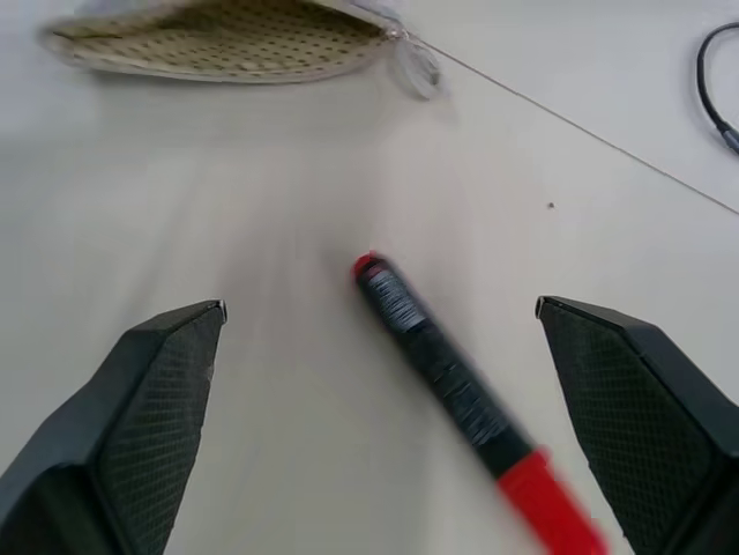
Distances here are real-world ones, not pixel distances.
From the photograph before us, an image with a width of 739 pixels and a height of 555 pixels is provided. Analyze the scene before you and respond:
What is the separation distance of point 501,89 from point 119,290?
0.222 meters

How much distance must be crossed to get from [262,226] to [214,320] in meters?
0.109

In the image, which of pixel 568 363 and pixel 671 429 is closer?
pixel 671 429

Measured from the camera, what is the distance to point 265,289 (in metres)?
0.187

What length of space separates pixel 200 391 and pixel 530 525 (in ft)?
0.389

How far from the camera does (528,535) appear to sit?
156mm

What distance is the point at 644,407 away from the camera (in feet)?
0.214

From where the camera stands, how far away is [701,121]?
0.260 metres

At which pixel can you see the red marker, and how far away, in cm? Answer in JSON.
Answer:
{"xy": [462, 398], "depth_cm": 15.9}

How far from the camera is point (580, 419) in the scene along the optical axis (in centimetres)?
8.4

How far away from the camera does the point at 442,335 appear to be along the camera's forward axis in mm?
169

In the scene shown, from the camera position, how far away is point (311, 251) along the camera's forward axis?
0.648 feet

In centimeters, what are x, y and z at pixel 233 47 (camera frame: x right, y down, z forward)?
(-6.9, -12.2, 24.1)

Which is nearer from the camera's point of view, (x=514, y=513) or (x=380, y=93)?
(x=514, y=513)

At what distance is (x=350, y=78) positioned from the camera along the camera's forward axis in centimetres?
25.1

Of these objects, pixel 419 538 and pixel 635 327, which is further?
pixel 419 538

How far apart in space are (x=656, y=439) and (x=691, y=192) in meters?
0.225

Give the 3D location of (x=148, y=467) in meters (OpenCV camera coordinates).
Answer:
(-0.031, 0.027, 0.065)
